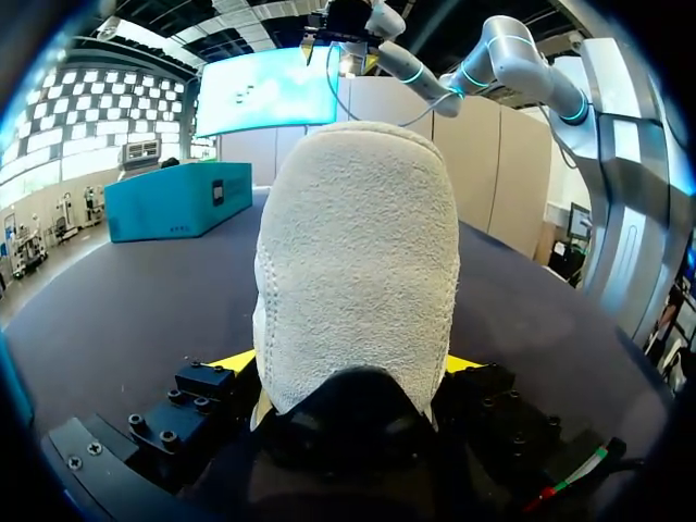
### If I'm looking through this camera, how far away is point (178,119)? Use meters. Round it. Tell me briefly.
Somewhere near 3.7 m.

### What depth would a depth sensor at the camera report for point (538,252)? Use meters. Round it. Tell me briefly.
2.2 m or so.

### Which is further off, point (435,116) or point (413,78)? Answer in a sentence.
Point (435,116) is further.

